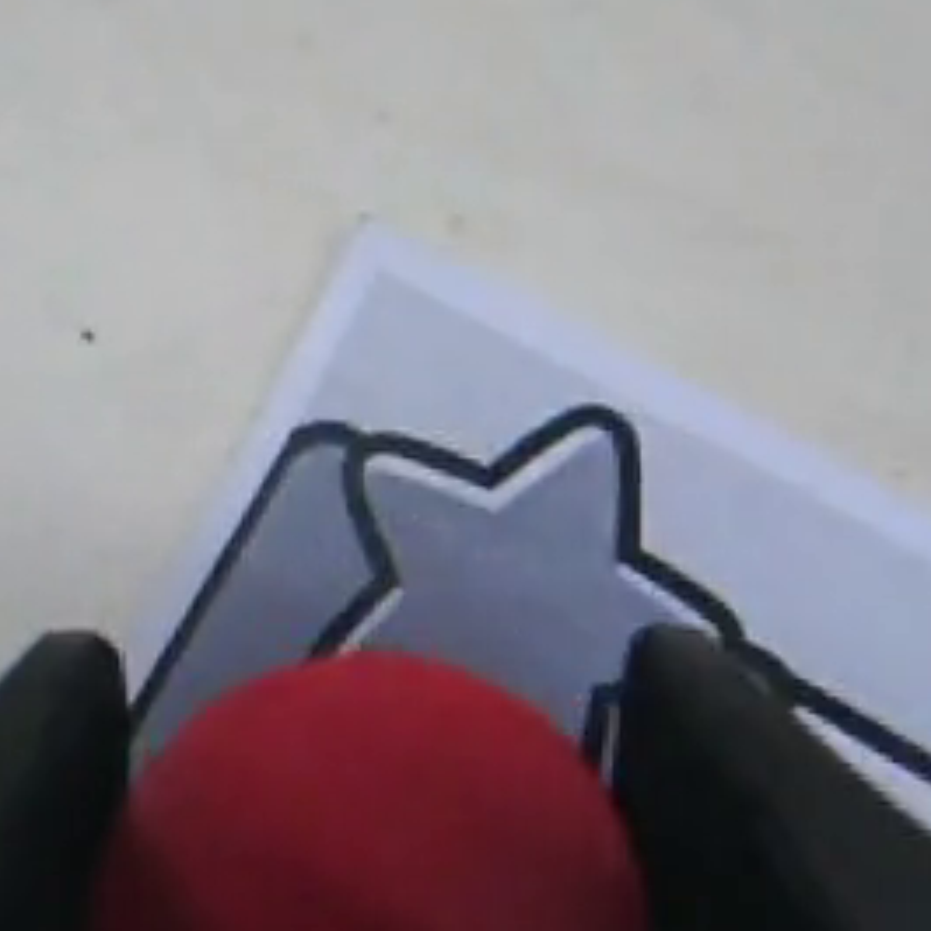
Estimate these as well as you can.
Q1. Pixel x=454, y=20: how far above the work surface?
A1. Approximately 0.0 cm.

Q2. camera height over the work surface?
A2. Approximately 16.6 cm.

